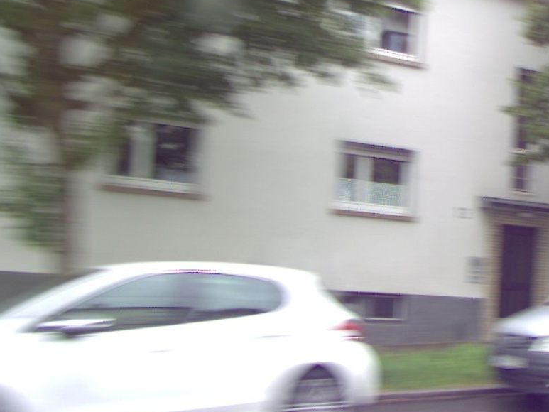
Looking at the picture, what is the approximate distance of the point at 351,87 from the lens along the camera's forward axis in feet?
42.1

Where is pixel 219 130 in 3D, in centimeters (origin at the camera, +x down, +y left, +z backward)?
(-120, 86, -1225)

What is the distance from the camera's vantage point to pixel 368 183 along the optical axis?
13.1 m

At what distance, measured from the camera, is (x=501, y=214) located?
13.2 meters

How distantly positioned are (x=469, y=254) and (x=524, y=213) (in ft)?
4.87

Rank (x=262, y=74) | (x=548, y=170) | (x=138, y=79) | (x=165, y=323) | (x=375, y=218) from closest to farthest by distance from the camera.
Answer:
(x=165, y=323) < (x=138, y=79) < (x=262, y=74) < (x=375, y=218) < (x=548, y=170)

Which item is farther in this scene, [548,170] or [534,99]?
[548,170]

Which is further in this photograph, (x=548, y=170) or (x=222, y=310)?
(x=548, y=170)

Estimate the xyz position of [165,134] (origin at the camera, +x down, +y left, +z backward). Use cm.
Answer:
(-147, 227, -1618)

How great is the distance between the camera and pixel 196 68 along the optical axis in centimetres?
882

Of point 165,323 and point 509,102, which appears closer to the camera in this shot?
point 165,323

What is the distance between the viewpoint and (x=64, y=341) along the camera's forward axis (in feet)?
17.7

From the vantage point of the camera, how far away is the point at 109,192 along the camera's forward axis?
38.9ft

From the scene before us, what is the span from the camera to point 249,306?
5929mm

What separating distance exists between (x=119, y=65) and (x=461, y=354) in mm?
5572

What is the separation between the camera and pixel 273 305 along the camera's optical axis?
5941 millimetres

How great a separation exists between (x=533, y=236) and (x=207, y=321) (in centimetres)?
963

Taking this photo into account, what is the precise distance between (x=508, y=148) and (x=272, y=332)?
29.8 feet

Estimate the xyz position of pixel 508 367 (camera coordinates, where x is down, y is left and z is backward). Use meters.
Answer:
(1.67, -2.48, -7.14)

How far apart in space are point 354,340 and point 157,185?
653 centimetres

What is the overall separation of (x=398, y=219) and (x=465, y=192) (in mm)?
1514

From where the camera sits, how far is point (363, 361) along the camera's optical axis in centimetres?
608

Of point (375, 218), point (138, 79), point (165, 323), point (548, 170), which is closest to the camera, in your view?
point (165, 323)
